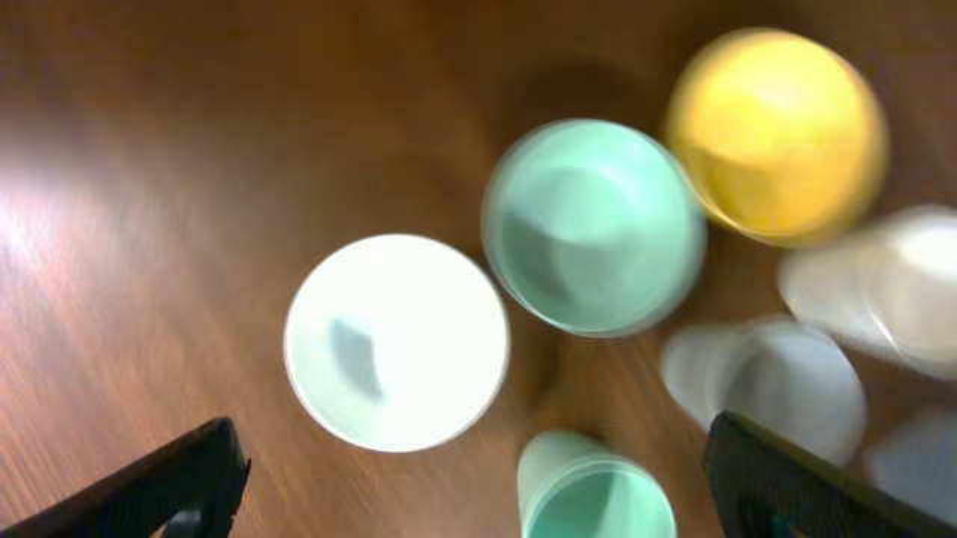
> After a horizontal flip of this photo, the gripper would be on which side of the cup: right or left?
right
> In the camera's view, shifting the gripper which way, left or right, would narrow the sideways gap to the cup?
right
